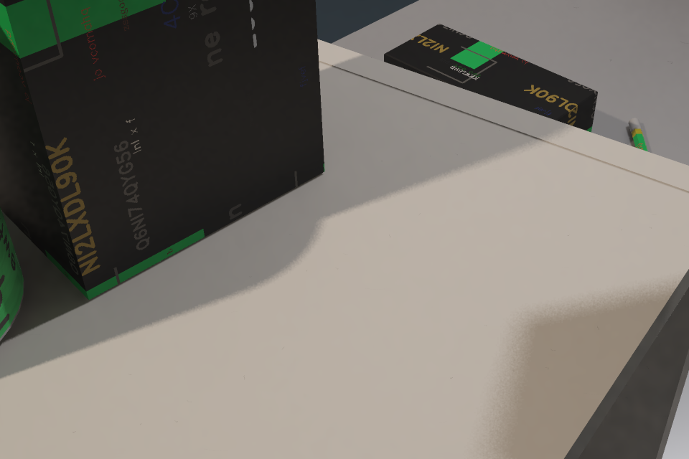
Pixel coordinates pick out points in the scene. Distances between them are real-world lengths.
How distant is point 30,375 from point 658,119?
0.562 metres

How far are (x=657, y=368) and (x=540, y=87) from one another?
310 millimetres

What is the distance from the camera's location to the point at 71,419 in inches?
10.03

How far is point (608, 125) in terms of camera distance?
709mm

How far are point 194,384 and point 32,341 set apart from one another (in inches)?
2.04

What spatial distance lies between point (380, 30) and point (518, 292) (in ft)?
1.881

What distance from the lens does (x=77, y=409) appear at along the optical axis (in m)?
0.258

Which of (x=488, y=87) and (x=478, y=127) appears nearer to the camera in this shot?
(x=478, y=127)

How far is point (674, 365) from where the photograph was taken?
36.6cm

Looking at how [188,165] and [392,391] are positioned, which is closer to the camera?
[392,391]

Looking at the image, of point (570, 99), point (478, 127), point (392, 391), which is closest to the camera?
point (392, 391)

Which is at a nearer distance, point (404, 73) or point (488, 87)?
point (404, 73)

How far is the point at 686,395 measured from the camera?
1.692 feet

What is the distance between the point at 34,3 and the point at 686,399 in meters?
0.409

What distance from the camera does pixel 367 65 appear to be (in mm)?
387

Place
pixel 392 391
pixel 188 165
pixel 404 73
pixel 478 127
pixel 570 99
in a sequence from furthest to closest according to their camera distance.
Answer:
pixel 570 99
pixel 404 73
pixel 478 127
pixel 188 165
pixel 392 391

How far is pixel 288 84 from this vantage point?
301mm

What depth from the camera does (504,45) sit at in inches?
31.56

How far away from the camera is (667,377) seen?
37.2cm

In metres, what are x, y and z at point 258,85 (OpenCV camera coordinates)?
(-0.026, -0.044, 0.292)

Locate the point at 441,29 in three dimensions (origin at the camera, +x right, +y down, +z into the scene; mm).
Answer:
(71, -148, 708)

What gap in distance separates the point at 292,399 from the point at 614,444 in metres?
0.206

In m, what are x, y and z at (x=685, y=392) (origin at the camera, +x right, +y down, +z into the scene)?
(0.183, 0.088, 0.517)
